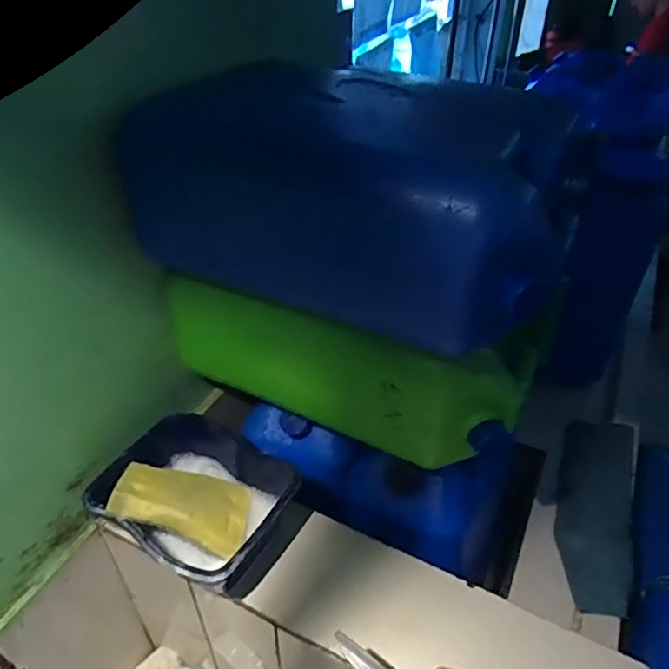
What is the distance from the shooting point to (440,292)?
44.6cm

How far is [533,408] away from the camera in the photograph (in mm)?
1010

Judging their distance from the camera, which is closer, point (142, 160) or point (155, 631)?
point (142, 160)

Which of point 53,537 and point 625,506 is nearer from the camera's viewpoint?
point 53,537

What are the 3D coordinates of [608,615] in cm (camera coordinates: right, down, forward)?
(35.9, 36.9, 73.2)

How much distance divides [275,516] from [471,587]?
0.758 feet

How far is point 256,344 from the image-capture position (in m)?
0.627

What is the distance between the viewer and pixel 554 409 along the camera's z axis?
1016 millimetres

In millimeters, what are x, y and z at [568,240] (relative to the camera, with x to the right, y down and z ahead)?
(203, -82, 483)

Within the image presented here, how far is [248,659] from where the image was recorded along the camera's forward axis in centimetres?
86.6

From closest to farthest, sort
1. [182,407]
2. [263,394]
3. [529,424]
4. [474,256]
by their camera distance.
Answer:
[474,256], [263,394], [182,407], [529,424]

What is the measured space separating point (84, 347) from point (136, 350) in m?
0.075

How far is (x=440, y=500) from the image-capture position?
666 mm

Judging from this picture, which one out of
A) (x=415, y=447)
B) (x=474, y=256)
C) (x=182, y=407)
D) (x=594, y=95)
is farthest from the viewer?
(x=594, y=95)

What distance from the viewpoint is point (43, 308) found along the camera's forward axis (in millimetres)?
538

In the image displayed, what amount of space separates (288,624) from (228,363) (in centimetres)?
29.3

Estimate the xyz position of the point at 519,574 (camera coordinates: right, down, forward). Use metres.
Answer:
(0.265, 0.345, 0.802)

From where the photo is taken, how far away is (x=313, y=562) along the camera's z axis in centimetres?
63.3

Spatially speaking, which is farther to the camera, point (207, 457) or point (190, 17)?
point (190, 17)

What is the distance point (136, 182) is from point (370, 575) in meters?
0.484

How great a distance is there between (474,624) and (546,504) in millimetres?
369

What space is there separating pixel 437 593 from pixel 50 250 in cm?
53.3

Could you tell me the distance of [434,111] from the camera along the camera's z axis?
482mm
